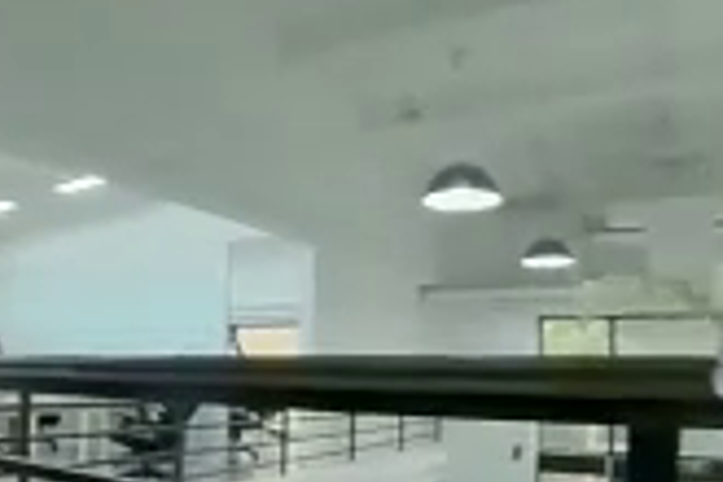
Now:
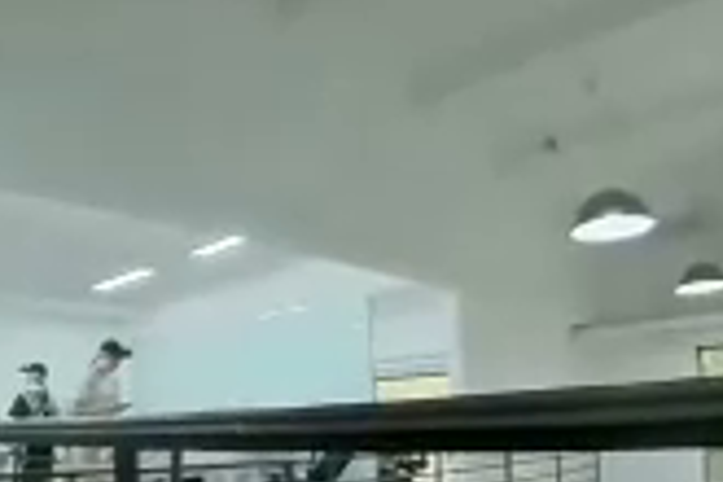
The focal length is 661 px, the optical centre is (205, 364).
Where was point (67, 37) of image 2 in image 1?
out of view
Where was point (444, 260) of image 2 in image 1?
[301, 216]
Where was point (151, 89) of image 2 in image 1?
[17, 24]
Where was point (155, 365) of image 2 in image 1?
[12, 298]
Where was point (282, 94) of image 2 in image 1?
[152, 39]
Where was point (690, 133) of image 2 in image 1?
[546, 116]
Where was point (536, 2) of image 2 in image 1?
out of view
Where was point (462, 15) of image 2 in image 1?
out of view
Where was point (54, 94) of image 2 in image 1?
out of view
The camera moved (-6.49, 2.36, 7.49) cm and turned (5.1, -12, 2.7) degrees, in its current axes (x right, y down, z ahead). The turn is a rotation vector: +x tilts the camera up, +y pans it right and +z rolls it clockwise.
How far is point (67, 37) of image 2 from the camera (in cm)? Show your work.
Match in image 1: out of view, so can't triangulate
Depth by eye ≈ 315.0 cm
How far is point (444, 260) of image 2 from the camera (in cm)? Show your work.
Match in image 1: (301, 216)
Lens distortion: too large to triangulate
Depth by eye ≈ 515.6 cm
